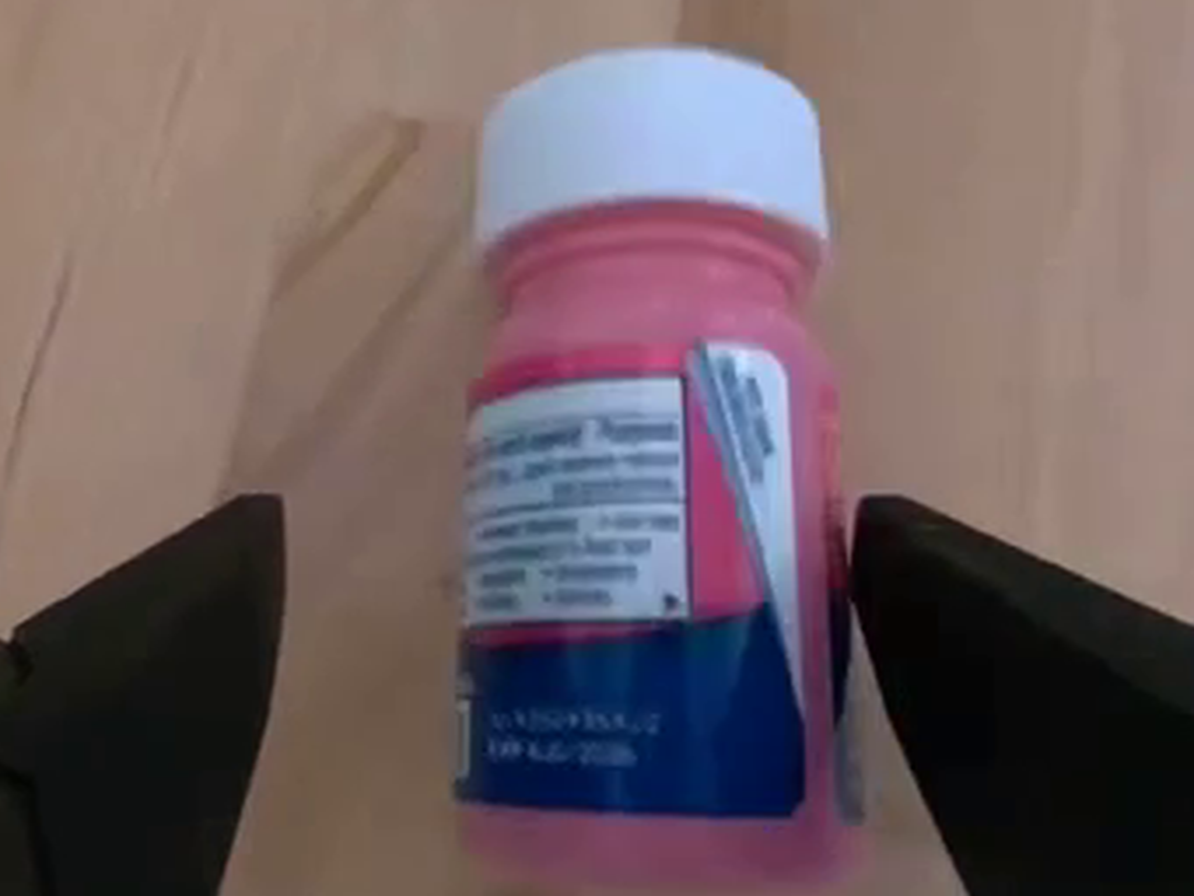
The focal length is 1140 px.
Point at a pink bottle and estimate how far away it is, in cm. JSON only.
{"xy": [649, 768], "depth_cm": 9.0}
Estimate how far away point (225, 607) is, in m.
0.087
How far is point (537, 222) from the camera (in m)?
0.108
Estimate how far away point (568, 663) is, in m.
0.093
